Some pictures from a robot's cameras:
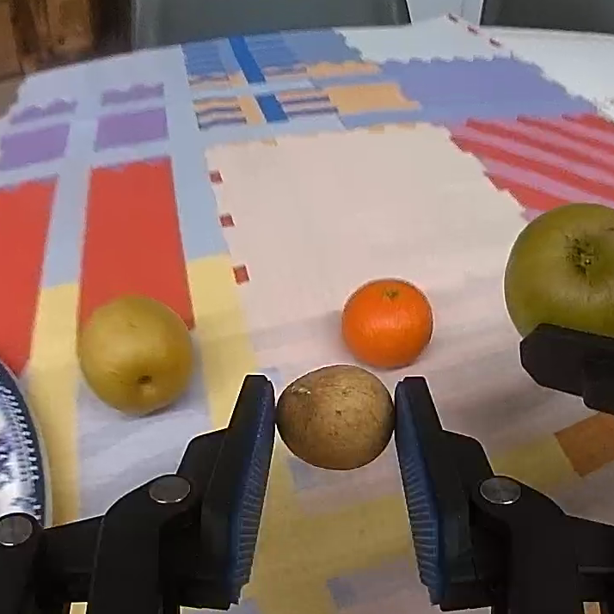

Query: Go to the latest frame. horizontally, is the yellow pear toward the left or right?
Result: left
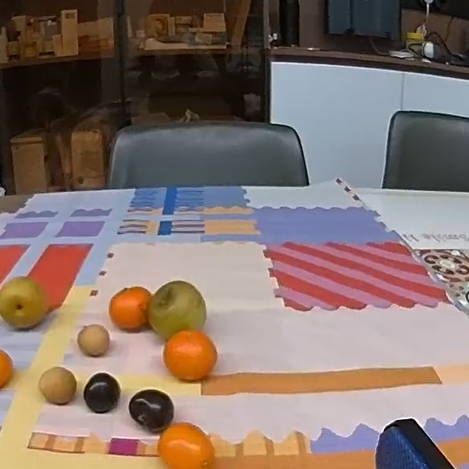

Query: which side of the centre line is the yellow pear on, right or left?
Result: left
